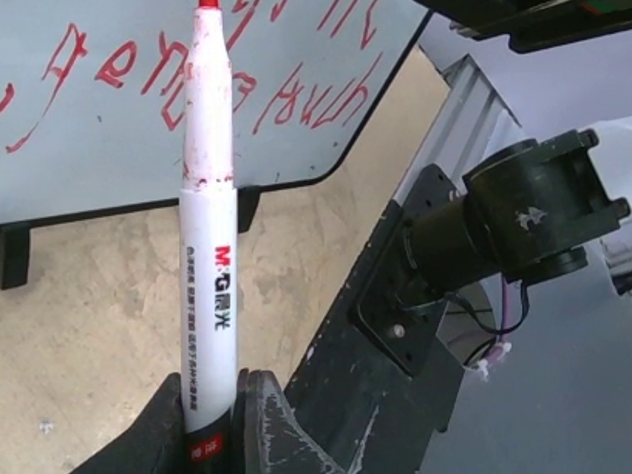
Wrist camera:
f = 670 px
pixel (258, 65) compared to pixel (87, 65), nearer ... pixel (87, 65)
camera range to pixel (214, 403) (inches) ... 4.4
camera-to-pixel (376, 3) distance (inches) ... 13.9
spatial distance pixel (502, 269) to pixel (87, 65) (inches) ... 12.0
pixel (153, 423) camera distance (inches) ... 4.1
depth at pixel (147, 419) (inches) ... 4.2
